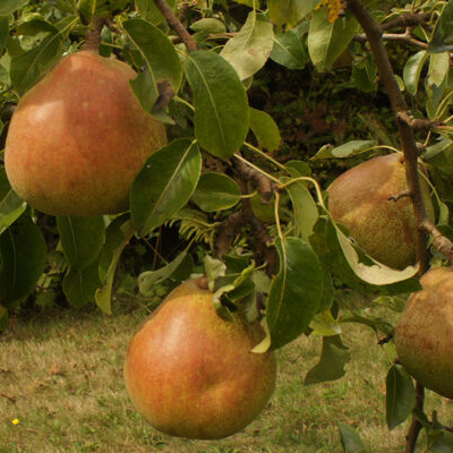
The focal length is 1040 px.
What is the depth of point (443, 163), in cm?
81.7
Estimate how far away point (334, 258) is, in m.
0.586
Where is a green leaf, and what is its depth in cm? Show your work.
Position in the image: (293, 291)
Edge pixels: (283, 344), (302, 240)
Size in the image = √((302 - 283)² + (344 - 240)²) = 106 px
Actual size ≈ 5.6 cm
Distance = focal length · actual size / size in the image = 1040 · 5.6 / 106 = 54.9 cm
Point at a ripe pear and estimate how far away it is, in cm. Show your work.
Position in the image: (80, 138)
Edge pixels: (45, 212), (116, 59)
Size in the image = √((116 - 45)² + (212 - 59)²) = 169 px
Actual size ≈ 9.1 cm
Distance = focal length · actual size / size in the image = 1040 · 9.1 / 169 = 56.0 cm
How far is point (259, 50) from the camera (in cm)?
62.1
